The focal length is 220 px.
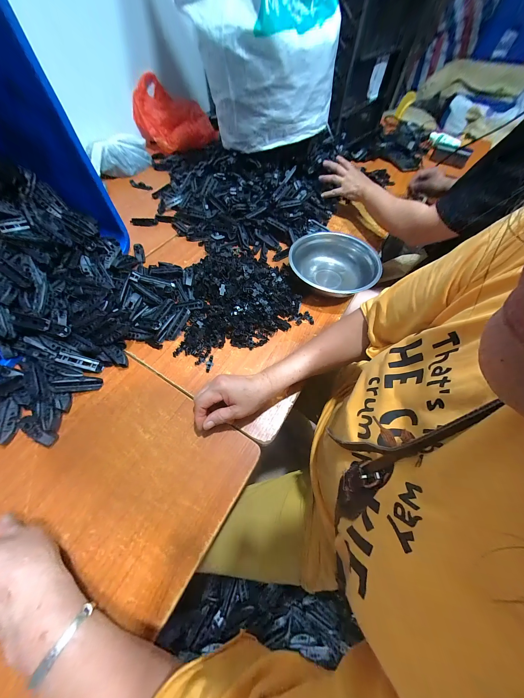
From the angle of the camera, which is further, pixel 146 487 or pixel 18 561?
pixel 146 487

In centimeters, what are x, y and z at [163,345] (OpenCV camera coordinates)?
(-19.7, -0.8, 44.2)

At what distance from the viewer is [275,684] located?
0.631ft

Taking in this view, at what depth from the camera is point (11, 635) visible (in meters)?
0.190

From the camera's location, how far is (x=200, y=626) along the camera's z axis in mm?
500

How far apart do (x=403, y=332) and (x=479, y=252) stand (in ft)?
0.358

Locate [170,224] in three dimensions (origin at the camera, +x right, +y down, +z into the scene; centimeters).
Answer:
(-26.3, -35.7, 63.5)

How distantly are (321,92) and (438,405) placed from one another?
794 mm

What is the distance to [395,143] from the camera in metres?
1.002

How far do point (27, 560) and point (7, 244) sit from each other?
51.9 centimetres

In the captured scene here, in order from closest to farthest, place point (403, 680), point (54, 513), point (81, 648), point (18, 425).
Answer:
point (403, 680), point (81, 648), point (54, 513), point (18, 425)

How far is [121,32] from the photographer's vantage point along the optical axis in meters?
0.909

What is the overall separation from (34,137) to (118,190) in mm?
320

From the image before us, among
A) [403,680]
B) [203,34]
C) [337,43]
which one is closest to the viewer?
[403,680]

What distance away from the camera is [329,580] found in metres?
0.345

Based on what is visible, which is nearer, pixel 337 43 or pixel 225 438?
pixel 225 438

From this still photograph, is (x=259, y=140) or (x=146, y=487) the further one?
(x=259, y=140)

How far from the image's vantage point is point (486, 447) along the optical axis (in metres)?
0.143

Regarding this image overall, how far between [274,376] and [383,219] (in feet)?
1.804

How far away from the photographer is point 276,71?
1.606 feet

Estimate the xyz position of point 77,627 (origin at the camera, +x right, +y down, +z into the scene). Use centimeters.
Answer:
(-16.3, 24.7, 19.7)

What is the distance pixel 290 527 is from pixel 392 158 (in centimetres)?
139.4

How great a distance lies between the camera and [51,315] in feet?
1.316
